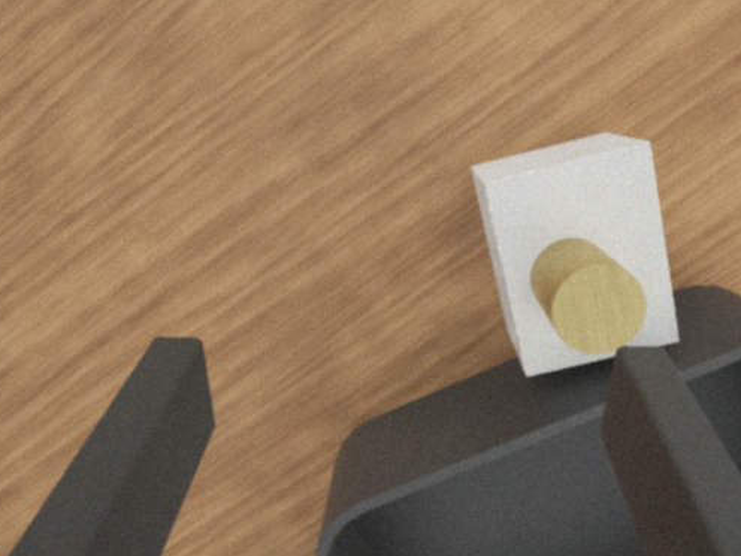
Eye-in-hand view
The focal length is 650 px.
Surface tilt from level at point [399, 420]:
90°
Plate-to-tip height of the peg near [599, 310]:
45 mm
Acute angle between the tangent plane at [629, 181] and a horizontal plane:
0°
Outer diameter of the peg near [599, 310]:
35 mm
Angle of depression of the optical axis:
74°
